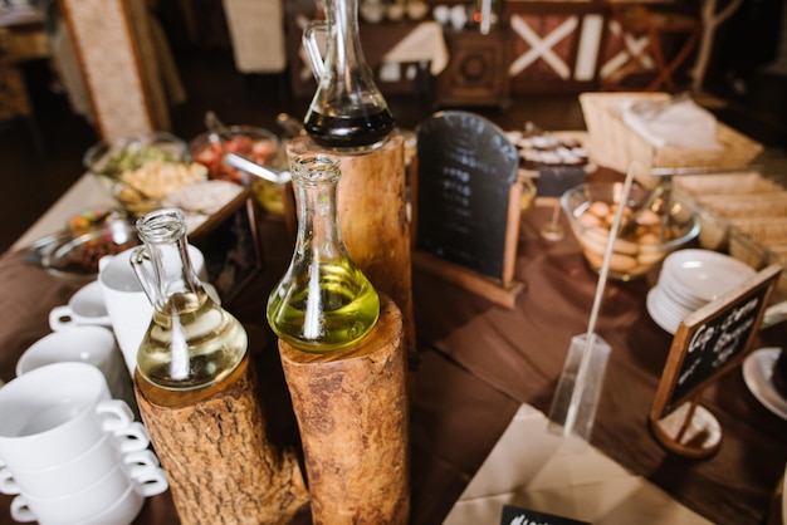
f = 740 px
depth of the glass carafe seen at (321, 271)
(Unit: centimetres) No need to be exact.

68 cm.

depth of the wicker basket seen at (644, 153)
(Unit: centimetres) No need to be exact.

143 cm.

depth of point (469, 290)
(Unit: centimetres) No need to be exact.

112 cm.

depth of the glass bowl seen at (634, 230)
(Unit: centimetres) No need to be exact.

111 cm.

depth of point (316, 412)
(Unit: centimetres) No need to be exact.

68 cm.

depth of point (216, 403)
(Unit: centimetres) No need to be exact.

68 cm.

